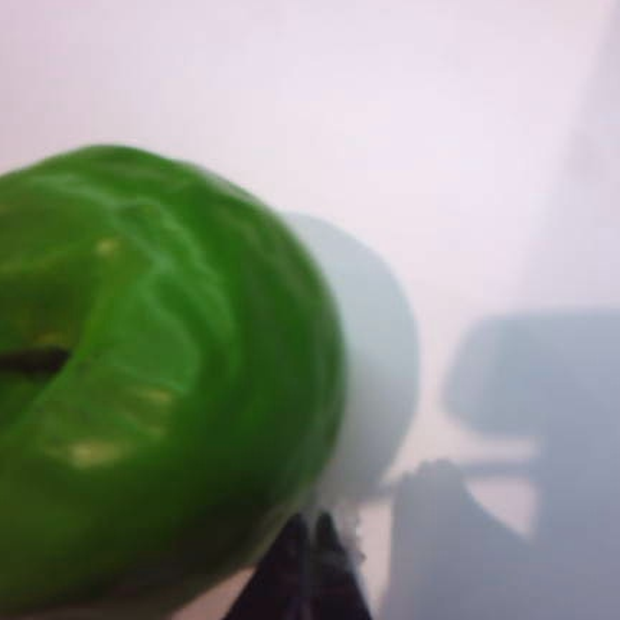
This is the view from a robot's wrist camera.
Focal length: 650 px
Is the apple near [110, 391] left or right of the robot hand?

Left.

From the end effector's own viewpoint, up or down to point at the apple near [110, 391]?

Up.

